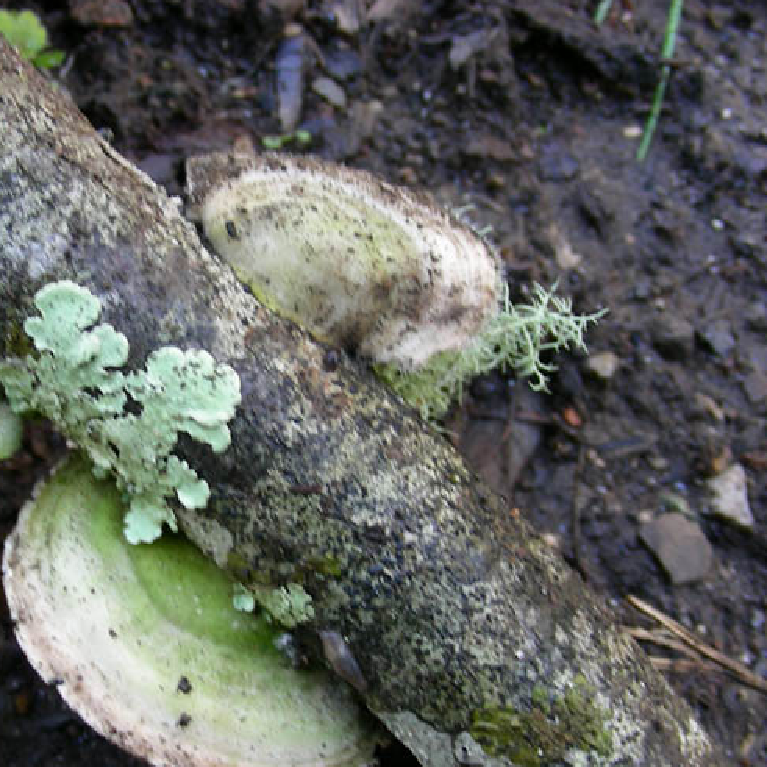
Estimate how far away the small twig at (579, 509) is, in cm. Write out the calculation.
Edges: (581, 444), (580, 575)
Real size: about 3.9 cm
Size in the image = sqrt((581 - 580)^2 + (575 - 444)^2) = 131 px
Focal length: about 1370 px
Distance = focal length * real size / size in the image = 1370 * 3.9 / 131 = 40.8 cm
